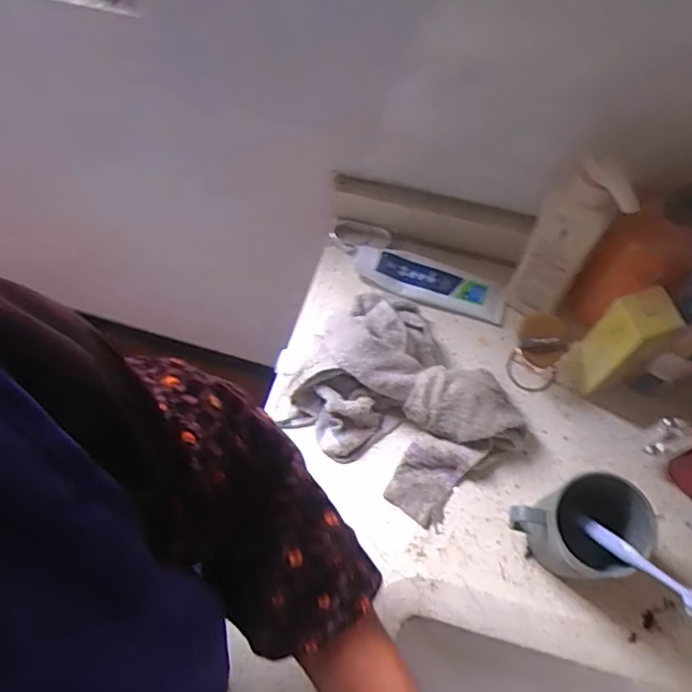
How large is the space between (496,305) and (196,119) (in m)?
0.45

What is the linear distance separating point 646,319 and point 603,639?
28.4 centimetres

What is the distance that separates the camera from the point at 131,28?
1.860 ft

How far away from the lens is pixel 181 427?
31.9cm

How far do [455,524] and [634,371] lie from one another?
228mm

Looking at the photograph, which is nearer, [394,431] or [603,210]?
[603,210]

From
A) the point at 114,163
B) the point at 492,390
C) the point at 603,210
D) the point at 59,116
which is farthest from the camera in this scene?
the point at 114,163

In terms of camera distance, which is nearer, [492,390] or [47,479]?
[47,479]

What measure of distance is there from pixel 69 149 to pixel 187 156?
0.15 m

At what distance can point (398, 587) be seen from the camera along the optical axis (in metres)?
0.54

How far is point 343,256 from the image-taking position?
2.211 feet

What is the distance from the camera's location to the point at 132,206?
887mm

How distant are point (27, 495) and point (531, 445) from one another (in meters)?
0.49

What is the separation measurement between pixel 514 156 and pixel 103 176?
22.39 inches

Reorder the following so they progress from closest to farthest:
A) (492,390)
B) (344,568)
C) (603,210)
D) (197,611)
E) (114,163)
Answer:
1. (197,611)
2. (344,568)
3. (603,210)
4. (492,390)
5. (114,163)

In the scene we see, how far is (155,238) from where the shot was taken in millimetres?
943

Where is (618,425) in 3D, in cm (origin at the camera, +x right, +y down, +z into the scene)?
(27.4, 8.0, 58.7)

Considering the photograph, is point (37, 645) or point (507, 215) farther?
point (507, 215)

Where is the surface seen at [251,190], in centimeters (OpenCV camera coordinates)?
(-14.2, -23.3, 87.7)

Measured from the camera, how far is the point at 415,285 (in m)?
0.65

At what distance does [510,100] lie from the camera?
68.1 centimetres

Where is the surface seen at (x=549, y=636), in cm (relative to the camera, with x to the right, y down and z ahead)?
(18.1, 25.9, 51.9)

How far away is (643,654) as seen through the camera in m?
0.51
